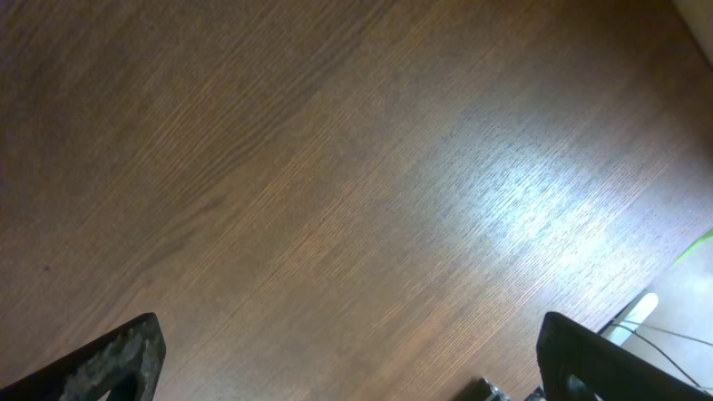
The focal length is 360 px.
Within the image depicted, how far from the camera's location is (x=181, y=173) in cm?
29.0

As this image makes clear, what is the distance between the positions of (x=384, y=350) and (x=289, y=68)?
0.896 ft

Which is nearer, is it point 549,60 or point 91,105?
point 91,105

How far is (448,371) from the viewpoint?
0.370 meters

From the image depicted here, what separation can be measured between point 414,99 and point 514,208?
13.8 centimetres

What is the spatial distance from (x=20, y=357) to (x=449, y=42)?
0.451 m

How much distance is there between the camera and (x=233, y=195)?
0.299 meters

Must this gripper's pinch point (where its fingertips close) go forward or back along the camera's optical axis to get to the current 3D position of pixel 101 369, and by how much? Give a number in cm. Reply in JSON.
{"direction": "back", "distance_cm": 2.4}

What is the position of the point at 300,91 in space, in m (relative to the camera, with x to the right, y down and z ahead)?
(-0.042, -0.085, 0.286)

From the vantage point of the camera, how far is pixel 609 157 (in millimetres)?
331

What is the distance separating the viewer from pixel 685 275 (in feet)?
1.225

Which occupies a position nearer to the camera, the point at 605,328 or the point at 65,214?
the point at 65,214

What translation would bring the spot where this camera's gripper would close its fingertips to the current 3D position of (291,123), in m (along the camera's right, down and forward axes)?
(-0.050, -0.096, 0.196)

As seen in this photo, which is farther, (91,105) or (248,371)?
(248,371)

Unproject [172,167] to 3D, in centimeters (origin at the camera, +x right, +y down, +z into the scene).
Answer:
(-14.5, -2.5, 28.8)

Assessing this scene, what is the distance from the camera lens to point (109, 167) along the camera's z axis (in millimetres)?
282

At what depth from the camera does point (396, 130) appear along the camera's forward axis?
11.90 inches

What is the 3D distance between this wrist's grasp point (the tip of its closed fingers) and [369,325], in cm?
26.5

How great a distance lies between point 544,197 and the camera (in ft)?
1.094

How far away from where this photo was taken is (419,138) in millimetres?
306

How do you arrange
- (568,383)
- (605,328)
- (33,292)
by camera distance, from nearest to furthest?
(568,383)
(33,292)
(605,328)

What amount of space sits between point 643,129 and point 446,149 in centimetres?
18.8

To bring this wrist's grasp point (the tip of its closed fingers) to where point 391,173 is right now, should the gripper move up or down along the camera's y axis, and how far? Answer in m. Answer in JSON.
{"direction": "up", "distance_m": 0.057}

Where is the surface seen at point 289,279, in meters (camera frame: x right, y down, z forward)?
(-0.057, 0.071, 0.323)

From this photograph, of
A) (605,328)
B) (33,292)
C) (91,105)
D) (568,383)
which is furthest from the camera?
(605,328)

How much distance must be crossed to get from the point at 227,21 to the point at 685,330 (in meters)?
0.548

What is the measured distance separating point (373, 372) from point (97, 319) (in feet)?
0.843
